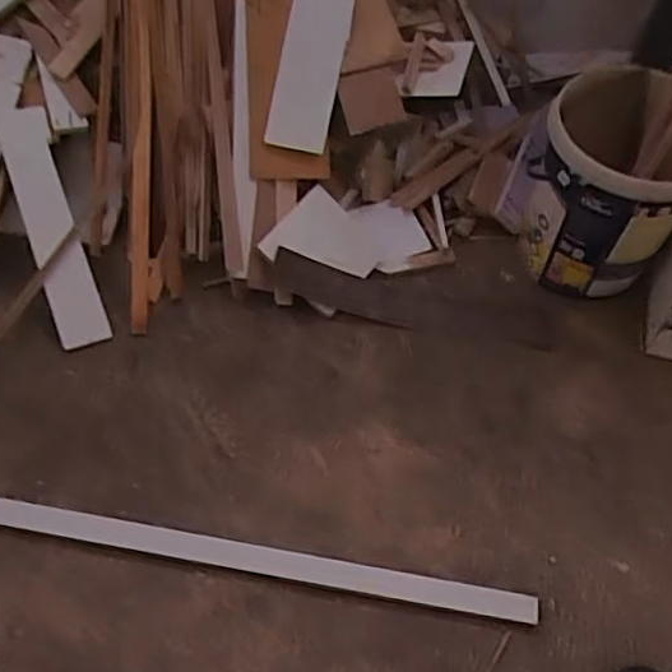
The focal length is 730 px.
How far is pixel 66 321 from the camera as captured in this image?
4.465ft

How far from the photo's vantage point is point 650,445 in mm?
1284

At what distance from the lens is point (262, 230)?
4.726ft

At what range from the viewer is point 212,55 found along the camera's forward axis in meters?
1.410

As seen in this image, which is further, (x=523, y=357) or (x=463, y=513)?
(x=523, y=357)

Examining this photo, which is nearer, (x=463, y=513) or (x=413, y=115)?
(x=463, y=513)

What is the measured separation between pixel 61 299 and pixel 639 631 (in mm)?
1127

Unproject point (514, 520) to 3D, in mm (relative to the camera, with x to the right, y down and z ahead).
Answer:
(298, 309, 1232)

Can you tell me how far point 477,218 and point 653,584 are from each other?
77.7 cm

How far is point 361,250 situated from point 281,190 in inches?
7.79

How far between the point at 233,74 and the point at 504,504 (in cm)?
93.8

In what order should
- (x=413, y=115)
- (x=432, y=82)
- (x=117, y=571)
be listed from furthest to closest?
(x=413, y=115) → (x=432, y=82) → (x=117, y=571)

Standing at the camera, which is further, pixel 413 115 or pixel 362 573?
pixel 413 115

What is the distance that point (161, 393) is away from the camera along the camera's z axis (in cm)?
136.3

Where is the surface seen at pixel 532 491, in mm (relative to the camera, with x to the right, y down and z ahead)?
(334, 264, 1252)

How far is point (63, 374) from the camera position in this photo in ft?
4.429

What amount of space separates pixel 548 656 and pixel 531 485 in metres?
0.268

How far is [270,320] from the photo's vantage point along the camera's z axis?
140.0 cm

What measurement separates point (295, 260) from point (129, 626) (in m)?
0.685

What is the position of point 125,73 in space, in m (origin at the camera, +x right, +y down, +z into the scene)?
(-0.429, -0.535, 1.485)

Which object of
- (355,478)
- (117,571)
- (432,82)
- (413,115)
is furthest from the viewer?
(413,115)

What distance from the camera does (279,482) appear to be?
1.232 metres

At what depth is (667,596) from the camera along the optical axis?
115.5cm
